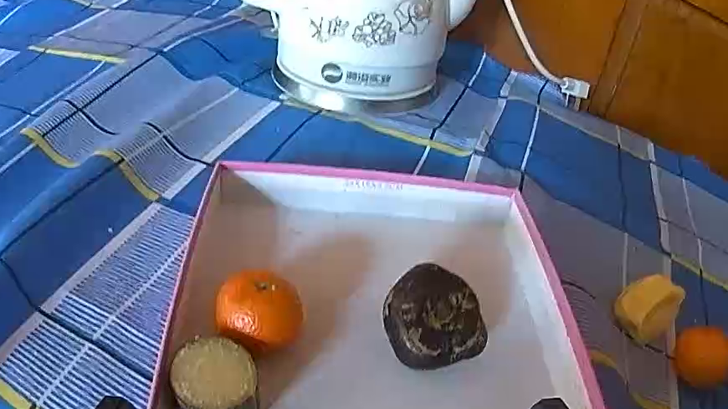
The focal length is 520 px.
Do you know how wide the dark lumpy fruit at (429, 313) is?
The span of the dark lumpy fruit at (429, 313) from edge to edge is 0.045 m.
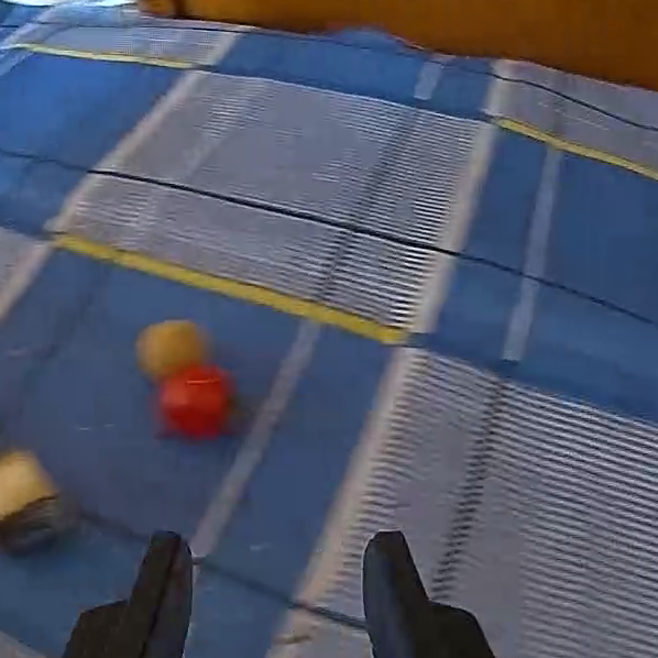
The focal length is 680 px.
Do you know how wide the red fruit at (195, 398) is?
The span of the red fruit at (195, 398) from edge to edge is 0.025 m.
